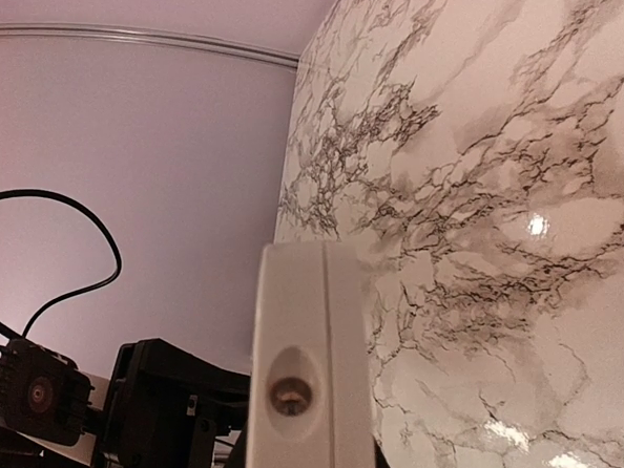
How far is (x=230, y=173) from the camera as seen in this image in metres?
0.79

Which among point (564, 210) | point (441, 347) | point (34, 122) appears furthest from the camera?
point (34, 122)

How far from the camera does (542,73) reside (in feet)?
0.50

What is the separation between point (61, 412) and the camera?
0.367 feet

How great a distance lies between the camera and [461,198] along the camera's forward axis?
0.712ft

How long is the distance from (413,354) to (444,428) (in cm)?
6.2

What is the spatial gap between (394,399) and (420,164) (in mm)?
181

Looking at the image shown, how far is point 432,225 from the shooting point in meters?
0.24

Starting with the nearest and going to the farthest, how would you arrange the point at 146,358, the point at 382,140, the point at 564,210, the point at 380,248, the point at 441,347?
1. the point at 564,210
2. the point at 146,358
3. the point at 441,347
4. the point at 380,248
5. the point at 382,140

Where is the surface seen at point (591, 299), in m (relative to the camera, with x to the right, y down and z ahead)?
(0.119, 0.028, 0.120)

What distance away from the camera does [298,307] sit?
0.165ft

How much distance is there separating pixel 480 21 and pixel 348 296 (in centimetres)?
24.1

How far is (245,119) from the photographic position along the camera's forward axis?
805 mm

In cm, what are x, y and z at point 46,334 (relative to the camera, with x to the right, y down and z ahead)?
(-61.8, 23.9, 66.6)

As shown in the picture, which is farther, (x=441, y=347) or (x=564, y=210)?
(x=441, y=347)

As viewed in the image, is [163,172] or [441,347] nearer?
[441,347]

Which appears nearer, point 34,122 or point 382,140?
point 382,140

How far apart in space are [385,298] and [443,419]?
119 mm

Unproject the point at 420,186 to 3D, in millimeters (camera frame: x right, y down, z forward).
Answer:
(83, -36, 266)

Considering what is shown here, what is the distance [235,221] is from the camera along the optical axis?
79.1cm

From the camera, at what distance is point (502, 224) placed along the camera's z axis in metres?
0.18

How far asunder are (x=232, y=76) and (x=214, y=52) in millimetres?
80

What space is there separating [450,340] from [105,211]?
0.75 meters
